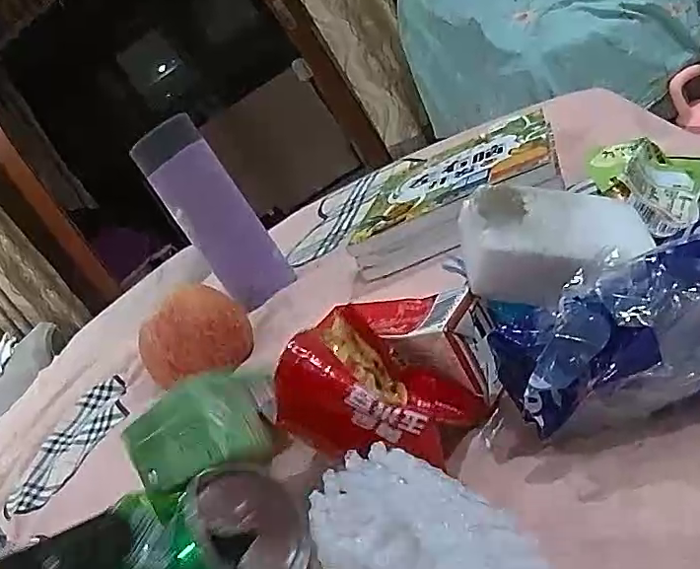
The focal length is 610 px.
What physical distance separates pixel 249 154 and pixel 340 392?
12.462 ft

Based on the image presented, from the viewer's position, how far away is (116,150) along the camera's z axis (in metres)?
3.721

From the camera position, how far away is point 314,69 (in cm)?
257.2

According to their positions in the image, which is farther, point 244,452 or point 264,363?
point 264,363

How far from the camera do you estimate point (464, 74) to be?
6.365 feet

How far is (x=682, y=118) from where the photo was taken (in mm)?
1483

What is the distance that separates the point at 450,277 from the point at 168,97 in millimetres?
3697

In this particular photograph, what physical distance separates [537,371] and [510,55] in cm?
157.6

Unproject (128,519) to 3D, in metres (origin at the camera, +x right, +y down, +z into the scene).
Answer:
(-0.085, 0.081, 0.203)

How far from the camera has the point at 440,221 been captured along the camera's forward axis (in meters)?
0.419

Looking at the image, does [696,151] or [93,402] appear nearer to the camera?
[696,151]

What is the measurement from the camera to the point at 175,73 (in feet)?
11.787

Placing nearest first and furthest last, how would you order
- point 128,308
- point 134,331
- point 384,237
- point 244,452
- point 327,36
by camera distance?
point 244,452 < point 384,237 < point 134,331 < point 128,308 < point 327,36

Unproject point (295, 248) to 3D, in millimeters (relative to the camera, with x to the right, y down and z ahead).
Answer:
(-60, -42, 674)

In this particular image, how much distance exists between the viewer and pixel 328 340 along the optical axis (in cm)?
21.2

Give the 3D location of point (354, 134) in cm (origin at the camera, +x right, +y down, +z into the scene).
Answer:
(0.4, -67.9, 268.2)

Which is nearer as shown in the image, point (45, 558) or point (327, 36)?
point (45, 558)

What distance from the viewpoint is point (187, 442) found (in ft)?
0.672

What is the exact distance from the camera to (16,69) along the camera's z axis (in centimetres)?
331.2

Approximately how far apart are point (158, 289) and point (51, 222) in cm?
105.6

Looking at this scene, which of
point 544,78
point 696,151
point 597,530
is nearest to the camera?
point 597,530

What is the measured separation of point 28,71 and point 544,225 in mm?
4048

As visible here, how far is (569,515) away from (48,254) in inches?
112.95
